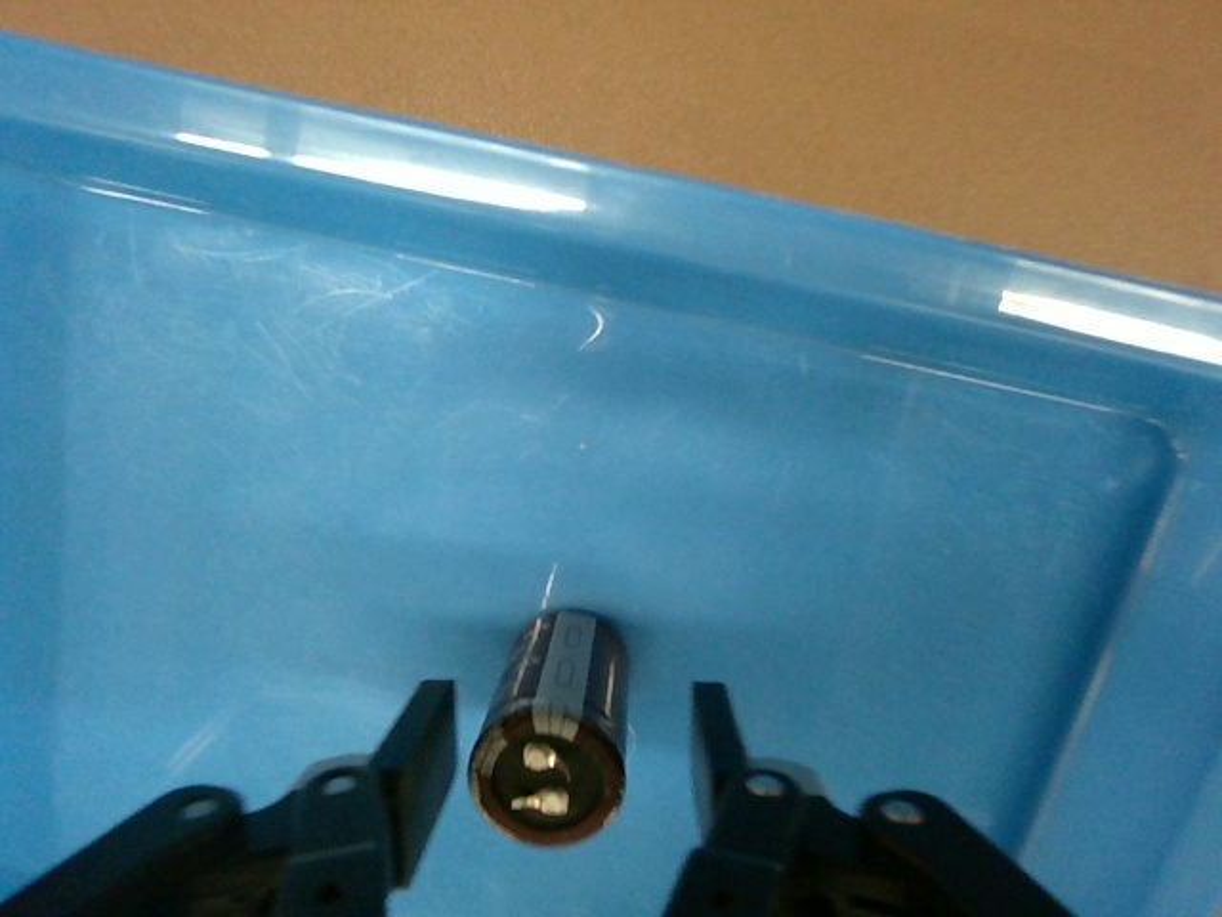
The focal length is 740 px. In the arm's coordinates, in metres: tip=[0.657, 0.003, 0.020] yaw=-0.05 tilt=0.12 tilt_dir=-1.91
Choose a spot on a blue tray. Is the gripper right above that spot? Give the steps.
Blue tray: pixel (917, 365)
Spot straight below the gripper: (570, 746)
Gap right in the image ≈ 0.078 m
Gap up in the image ≈ 0.081 m
Image right, in the arm's axes = (cos(yaw), sin(yaw)) = (cos(-0.05), sin(-0.05)) = (0.999, -0.050)
Image up, in the arm's axes = (-sin(yaw), cos(yaw)) = (0.050, 0.999)
Move = gap right * image right + gap up * image up = 0.078 * (0.999, -0.050) + 0.081 * (0.050, 0.999) = (0.082, 0.077) m
Target = tip + move = (0.657, 0.003) + (0.082, 0.077) = (0.739, 0.080) m
Length of the move = sqrt(0.082^2 + 0.077^2) = 0.112 m
Lined up (within 0.02 m)? 0.112 >= 0.02, so no
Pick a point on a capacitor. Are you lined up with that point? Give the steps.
Capacitor: pixel (554, 717)
Spot straight below the gripper: (570, 746)
Gap right in the image ≈ 0.001 m
Gap up in the image ≈ 0.022 m
Image right, in the arm's axes = (cos(yaw), sin(yaw)) = (cos(-0.05), sin(-0.05)) = (0.999, -0.050)
Image up, in the arm's axes = (-sin(yaw), cos(yaw)) = (0.050, 0.999)
Move = gap right * image right + gap up * image up = 0.001 * (0.999, -0.050) + 0.022 * (0.050, 0.999) = (0.002, 0.022) m
Target = tip + move = (0.657, 0.003) + (0.002, 0.022) = (0.659, 0.025) m
Length of the move = sqrt(0.002^2 + 0.022^2) = 0.022 m
Lined up (within 0.02 m)? 0.022 >= 0.02, so no
